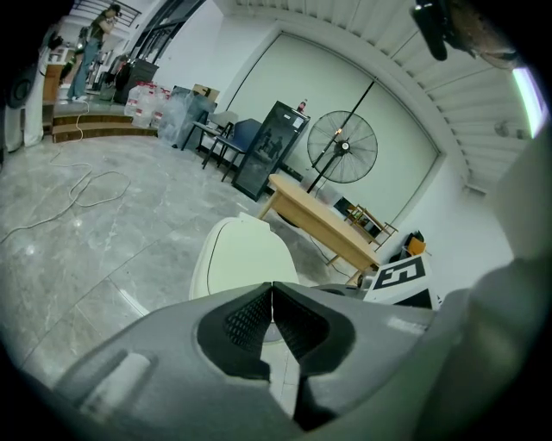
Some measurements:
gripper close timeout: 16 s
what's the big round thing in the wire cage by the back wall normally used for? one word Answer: Cooling
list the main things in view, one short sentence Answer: There's a fan, a wooden table, a dark cabinet, chairs, a white lidded object, a cable on the floor and a person in the back.
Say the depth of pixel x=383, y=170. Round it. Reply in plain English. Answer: Measured from the camera, pixel x=383, y=170 is 166 centimetres away.
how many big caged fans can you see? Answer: Just one
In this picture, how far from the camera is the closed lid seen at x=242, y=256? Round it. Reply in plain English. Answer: The z-distance from the camera to the closed lid seen at x=242, y=256 is 25 centimetres.
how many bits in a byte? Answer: 8 bits
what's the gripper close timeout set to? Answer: 16 s
